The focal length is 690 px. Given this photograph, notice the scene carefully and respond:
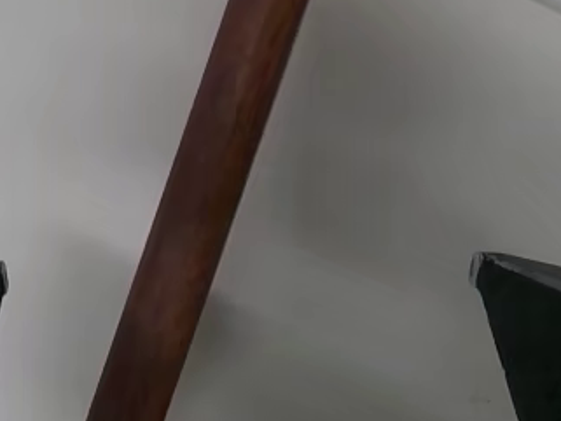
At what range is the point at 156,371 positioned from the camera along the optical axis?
0.086m

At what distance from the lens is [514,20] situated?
17.0 centimetres

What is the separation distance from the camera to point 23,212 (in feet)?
0.437

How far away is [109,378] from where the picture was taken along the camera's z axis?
0.288 feet

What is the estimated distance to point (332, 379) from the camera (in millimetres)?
124

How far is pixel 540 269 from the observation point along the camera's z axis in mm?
94

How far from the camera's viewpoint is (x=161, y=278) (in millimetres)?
87

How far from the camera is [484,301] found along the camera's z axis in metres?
0.104

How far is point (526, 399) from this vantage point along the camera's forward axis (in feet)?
0.303
